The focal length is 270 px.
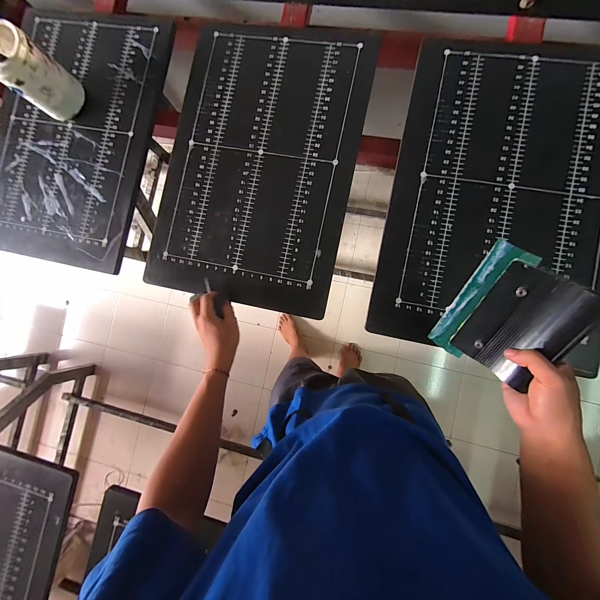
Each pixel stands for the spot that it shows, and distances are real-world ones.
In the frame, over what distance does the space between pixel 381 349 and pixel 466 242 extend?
3.020 feet

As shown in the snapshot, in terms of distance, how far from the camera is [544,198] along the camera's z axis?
51.2cm

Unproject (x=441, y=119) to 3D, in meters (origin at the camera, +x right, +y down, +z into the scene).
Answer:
(0.278, -0.356, 0.527)

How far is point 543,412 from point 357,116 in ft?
1.919

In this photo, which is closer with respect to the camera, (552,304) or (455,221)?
(552,304)

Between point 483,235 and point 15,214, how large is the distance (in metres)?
1.041

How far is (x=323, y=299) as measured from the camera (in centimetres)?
55.1

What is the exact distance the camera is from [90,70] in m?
0.643

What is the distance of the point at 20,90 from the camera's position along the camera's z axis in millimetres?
557

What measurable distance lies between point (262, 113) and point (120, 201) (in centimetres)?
37.1

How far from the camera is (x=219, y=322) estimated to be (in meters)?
0.509

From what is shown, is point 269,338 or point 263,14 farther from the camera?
point 269,338

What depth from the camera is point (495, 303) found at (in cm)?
35.2

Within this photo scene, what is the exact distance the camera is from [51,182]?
25.43 inches

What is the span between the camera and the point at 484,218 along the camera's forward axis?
1.694 feet

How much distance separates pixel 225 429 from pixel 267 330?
574 millimetres

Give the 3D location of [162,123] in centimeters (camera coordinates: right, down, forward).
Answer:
(-33.0, -42.3, 64.8)

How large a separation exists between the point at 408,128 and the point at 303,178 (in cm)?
22.9

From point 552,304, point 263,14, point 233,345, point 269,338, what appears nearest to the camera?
point 552,304

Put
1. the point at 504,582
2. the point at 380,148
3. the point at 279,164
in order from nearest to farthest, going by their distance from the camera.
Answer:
the point at 504,582 < the point at 279,164 < the point at 380,148

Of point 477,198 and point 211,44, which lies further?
point 211,44

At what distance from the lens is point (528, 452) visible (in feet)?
1.095

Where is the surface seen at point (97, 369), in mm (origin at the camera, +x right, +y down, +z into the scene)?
(-1223, 417, 1675)
